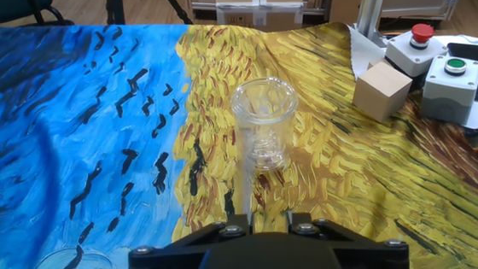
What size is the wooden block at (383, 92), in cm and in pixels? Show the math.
Real size ~ 8.5 cm
Opposite edges: (358, 76), (402, 105)
Size in pixels = sqrt((402 - 358)**2 + (105 - 76)**2) = 53 px
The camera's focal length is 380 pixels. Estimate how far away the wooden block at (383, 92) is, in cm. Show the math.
Distance = focal length * real size / size in pixels = 380 * 8.5 / 53 = 60.9 cm
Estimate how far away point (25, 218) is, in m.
0.474
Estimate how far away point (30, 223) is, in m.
0.470
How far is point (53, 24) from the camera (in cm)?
187.9
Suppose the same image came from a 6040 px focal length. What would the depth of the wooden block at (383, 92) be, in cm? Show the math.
Distance = focal length * real size / size in pixels = 6040 * 8.5 / 53 = 968.7 cm
